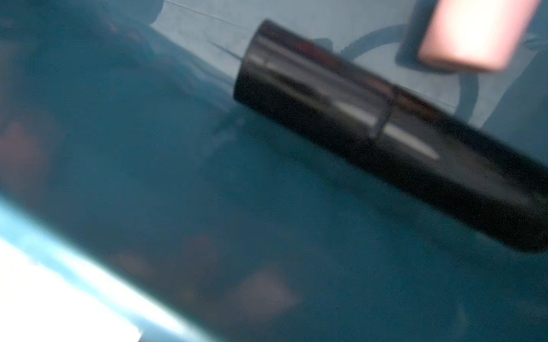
Say how much deeper the point at [19, 261] sits than the point at [544, 101].
=> ~1.6 inches.
Which of the two, the point at [7, 251] or the point at [440, 113], is further from the camera?
=> The point at [7, 251].
Identify the one closer to the camera: the point at [413, 20] or the point at [82, 331].
=> The point at [413, 20].
How far does the camera sit from the point at [178, 32]?
=> ~2.8 inches.
Give me the direct distance from the point at [544, 101] to the point at [7, 251].
=> ~8.3 inches.
Estimate, in the real 3D scene, the distance from the point at [413, 20] to the point at [82, 331].
=> ~7.2 inches.
